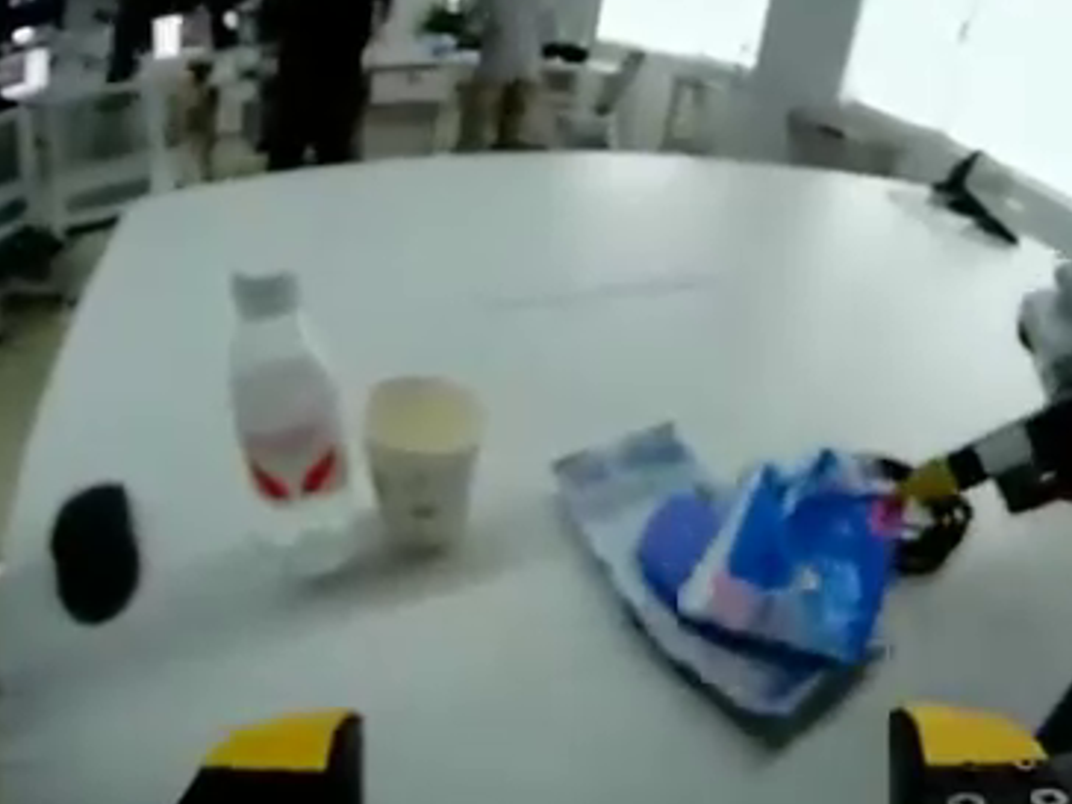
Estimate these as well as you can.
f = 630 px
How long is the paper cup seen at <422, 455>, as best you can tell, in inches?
3.9 inches
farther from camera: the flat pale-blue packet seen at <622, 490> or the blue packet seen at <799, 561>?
the flat pale-blue packet
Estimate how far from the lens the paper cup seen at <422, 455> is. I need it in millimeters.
296 millimeters
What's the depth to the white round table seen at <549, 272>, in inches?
26.8 inches
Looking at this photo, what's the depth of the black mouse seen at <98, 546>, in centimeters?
26.6 centimeters
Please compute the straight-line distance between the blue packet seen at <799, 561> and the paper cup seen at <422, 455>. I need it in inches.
8.4 inches
